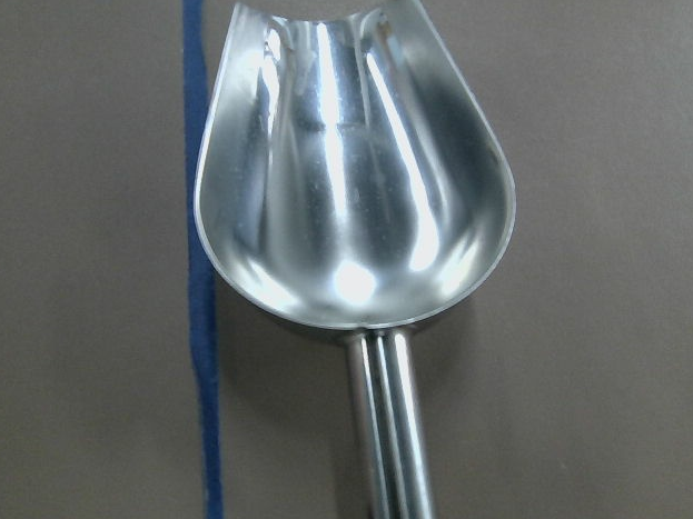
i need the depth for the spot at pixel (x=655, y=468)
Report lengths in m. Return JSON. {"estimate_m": 0.183}
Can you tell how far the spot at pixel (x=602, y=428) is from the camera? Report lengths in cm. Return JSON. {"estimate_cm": 18.6}
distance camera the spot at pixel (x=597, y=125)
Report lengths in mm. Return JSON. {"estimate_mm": 218}
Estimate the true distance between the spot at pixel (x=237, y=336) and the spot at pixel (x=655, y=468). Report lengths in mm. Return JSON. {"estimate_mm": 158}
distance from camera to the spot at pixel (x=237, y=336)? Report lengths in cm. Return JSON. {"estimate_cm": 18.8}
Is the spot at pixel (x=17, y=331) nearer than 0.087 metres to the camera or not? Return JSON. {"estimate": false}
